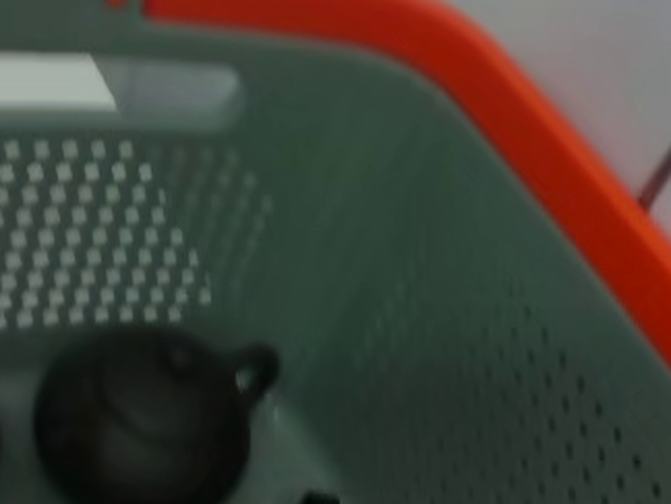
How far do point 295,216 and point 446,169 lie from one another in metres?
0.069

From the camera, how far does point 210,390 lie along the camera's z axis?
461 millimetres

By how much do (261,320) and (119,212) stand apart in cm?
9.5

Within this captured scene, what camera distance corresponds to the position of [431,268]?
1.524 ft

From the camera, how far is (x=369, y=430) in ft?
1.659

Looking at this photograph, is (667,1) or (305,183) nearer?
(667,1)

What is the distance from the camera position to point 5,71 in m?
0.627

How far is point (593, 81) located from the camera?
426 millimetres

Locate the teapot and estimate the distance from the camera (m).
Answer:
[148,438], 0.444 m

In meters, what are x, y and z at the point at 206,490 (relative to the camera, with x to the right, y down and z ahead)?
(-0.047, 0.085, 0.458)

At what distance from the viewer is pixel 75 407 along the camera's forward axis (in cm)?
44.7

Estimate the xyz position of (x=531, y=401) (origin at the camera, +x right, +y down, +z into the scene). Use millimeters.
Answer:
(66, 50, 429)

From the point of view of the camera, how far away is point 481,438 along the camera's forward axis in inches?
17.80

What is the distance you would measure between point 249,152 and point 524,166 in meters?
0.103

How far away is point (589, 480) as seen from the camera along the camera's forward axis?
41.1 centimetres

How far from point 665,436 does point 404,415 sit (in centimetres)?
12.7

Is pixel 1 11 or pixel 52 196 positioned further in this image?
pixel 52 196
